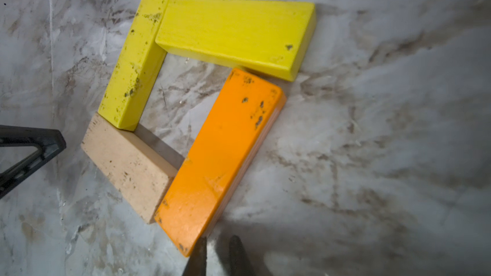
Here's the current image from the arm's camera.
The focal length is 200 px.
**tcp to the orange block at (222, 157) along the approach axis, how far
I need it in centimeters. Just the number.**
1.6

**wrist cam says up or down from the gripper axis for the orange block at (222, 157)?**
up

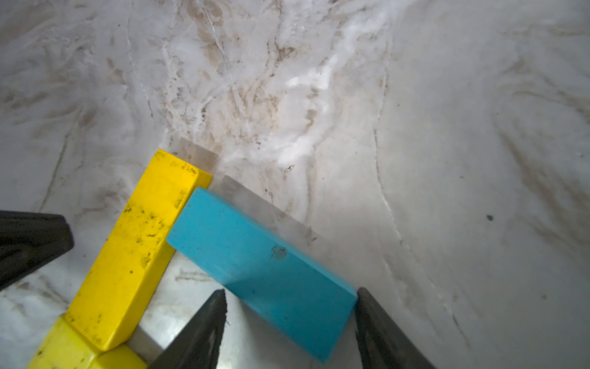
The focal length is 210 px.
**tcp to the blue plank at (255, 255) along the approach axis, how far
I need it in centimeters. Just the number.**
0.8

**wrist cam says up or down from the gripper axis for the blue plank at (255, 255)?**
up

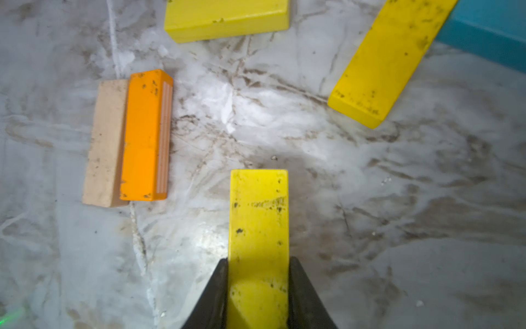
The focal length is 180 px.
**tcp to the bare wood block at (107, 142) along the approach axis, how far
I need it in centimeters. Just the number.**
6.6

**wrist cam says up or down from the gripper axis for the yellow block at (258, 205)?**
up

